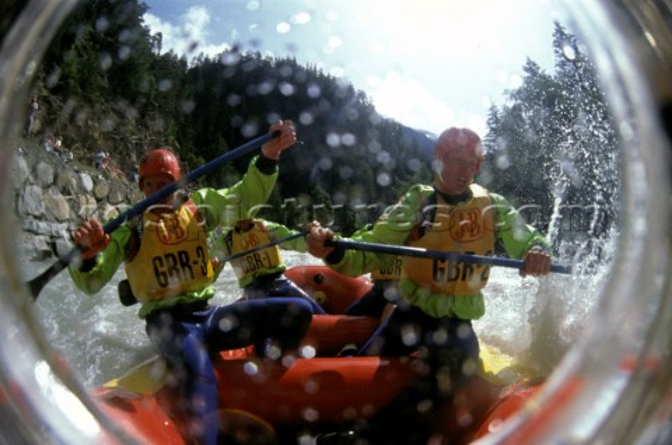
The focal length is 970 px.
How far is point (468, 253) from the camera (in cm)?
541.8
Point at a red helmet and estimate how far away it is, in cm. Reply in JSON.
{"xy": [458, 143], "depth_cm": 428.3}
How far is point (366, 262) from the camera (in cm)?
584.3
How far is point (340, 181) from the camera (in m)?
4.670
